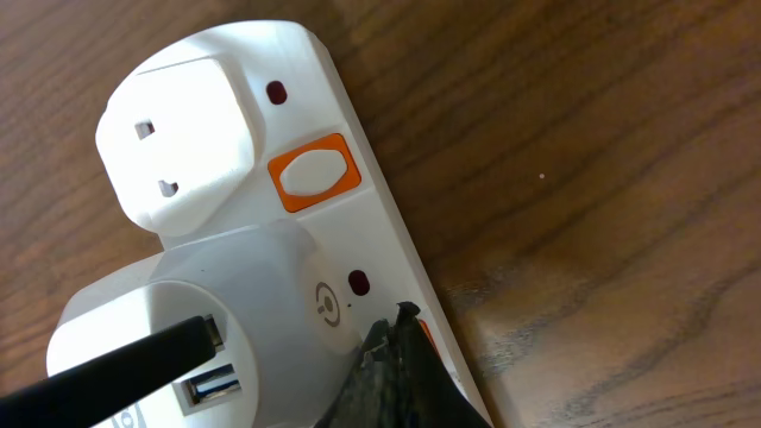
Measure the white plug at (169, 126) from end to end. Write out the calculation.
Actual size ≈ 4.4 cm
Edges: (147, 71), (208, 217)
Apparent size = sqrt((208 - 147)^2 + (217 - 71)^2) = 158 px
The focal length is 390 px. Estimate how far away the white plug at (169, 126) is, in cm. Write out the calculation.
Depth = focal length * actual size / apparent size = 390 * 4.4 / 158 = 10.9 cm
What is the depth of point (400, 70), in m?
0.117
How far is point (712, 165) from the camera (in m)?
0.100
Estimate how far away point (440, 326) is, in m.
0.106
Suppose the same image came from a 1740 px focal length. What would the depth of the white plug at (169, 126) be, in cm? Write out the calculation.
Depth = focal length * actual size / apparent size = 1740 * 4.4 / 158 = 48.5 cm
